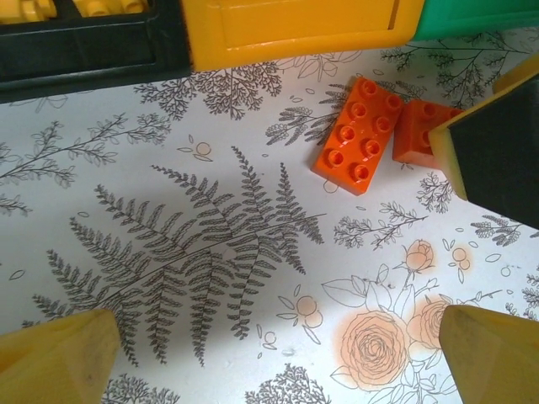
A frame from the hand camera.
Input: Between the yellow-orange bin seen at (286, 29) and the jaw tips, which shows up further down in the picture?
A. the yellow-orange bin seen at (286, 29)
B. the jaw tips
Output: B
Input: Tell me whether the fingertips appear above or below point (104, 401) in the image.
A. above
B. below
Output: A
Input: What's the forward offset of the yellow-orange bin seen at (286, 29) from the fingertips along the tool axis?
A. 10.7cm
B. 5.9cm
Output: A
